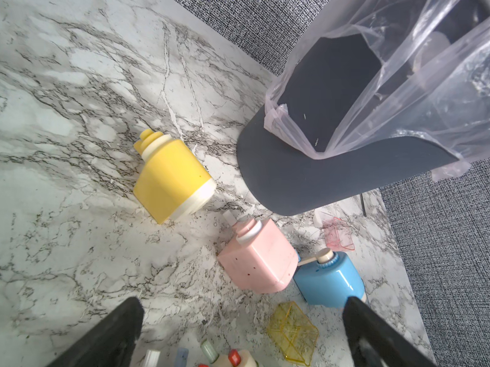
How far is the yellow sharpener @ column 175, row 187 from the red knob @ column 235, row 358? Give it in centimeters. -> 15.8
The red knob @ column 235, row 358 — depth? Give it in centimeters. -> 19.2
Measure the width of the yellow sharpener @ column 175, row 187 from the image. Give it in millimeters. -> 86
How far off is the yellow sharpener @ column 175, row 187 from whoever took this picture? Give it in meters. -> 0.186
